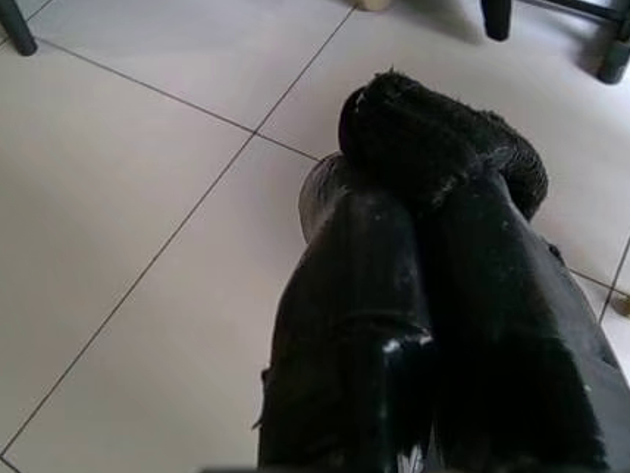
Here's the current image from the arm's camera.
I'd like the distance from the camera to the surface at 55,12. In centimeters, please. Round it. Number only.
112
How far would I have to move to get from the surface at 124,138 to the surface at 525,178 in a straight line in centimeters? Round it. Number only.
94
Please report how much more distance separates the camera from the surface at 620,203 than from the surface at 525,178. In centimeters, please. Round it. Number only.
71
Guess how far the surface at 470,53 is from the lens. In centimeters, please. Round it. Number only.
94
